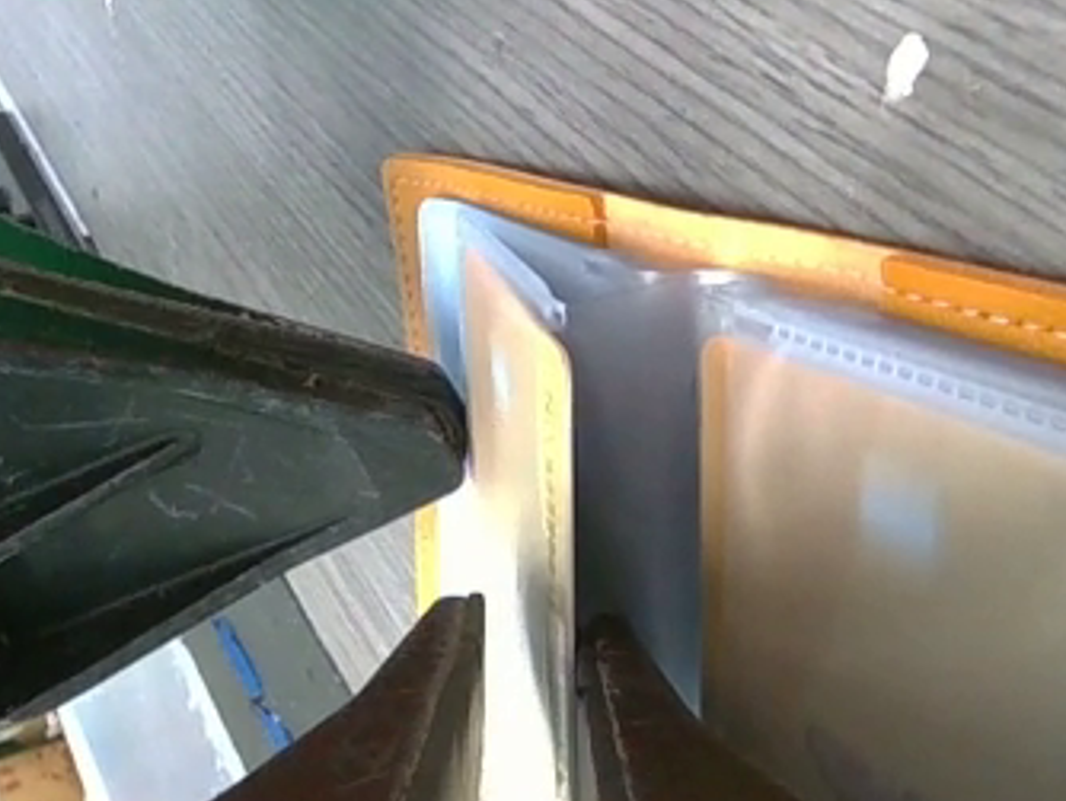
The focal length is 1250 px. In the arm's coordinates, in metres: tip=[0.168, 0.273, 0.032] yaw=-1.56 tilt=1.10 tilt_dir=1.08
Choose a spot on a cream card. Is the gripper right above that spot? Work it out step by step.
Cream card: pixel (528, 483)
Where the gripper would land: (549, 621)
Error right in the picture ≈ -0.007 m
Error up in the picture ≈ 0.016 m
Picture right, in the arm's axes = (cos(yaw), sin(yaw)) = (cos(-1.56), sin(-1.56)) = (0.011, -1.000)
Picture up, in the arm's axes = (-sin(yaw), cos(yaw)) = (1.000, 0.011)
Move = error right × picture right + error up × picture up = -0.007 × (0.011, -1.000) + 0.016 × (1.000, 0.011) = (0.016, 0.007) m
Target = tip + move = (0.168, 0.273) + (0.016, 0.007) = (0.184, 0.280) m
Length of the move = √(0.016² + 0.007²) = 0.017 m
Lined up (within 0.02 m)? 0.017 < 0.02, so yes
